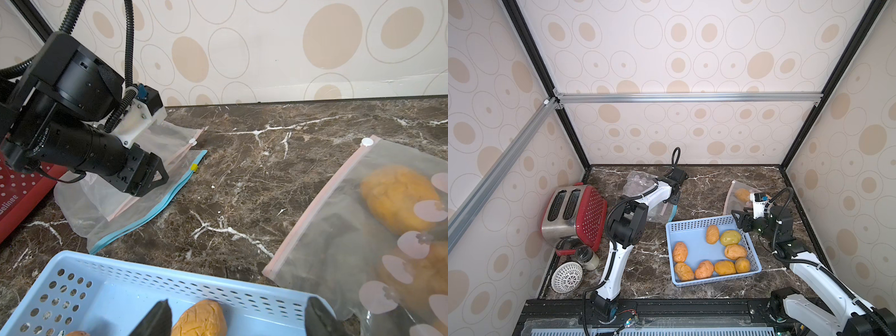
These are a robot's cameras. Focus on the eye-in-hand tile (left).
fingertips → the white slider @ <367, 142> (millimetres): 316
